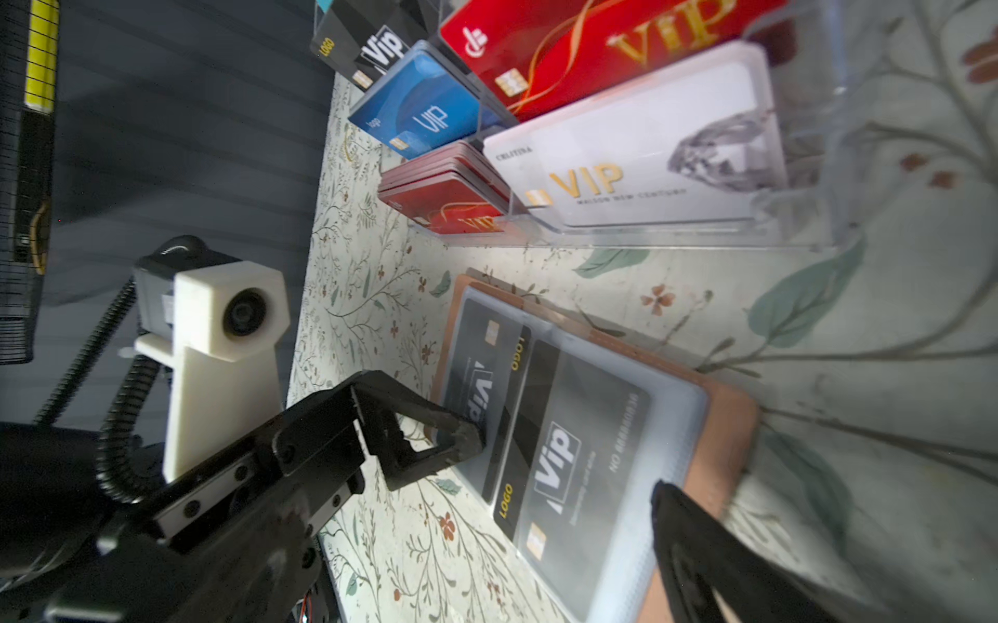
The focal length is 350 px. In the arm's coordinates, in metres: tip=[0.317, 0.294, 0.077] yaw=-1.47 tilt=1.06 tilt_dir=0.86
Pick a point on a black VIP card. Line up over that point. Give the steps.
Black VIP card: at (583, 411)
Spot straight below the gripper: (595, 471)
Error right in the image ≈ -0.002 m
Error up in the image ≈ 0.019 m
Image right, in the arm's axes = (cos(yaw), sin(yaw)) = (cos(-1.47), sin(-1.47)) = (0.101, -0.995)
Image up, in the arm's axes = (-sin(yaw), cos(yaw)) = (0.995, 0.101)
Move = error right · image right + error up · image up = -0.002 · (0.101, -0.995) + 0.019 · (0.995, 0.101) = (0.019, 0.004) m
New position = tip + move = (0.317, 0.294) + (0.019, 0.004) = (0.336, 0.298) m
Length of the move = √(0.019² + 0.004²) = 0.019 m
Lined up already (within 0.02 m)? 0.019 < 0.02, so yes
